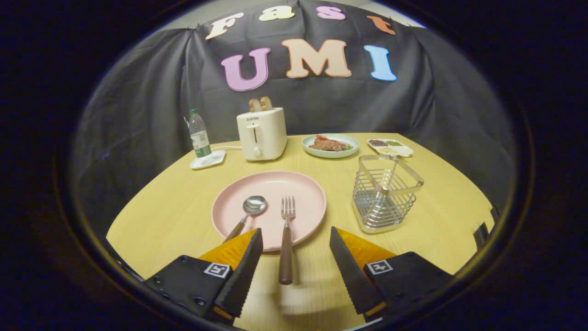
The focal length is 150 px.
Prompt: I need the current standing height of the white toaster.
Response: 6.4 in

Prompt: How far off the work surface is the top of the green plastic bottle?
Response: 8.4 in

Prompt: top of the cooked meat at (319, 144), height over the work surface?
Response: 1.8 in

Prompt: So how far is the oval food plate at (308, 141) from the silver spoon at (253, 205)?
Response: 15.1 in

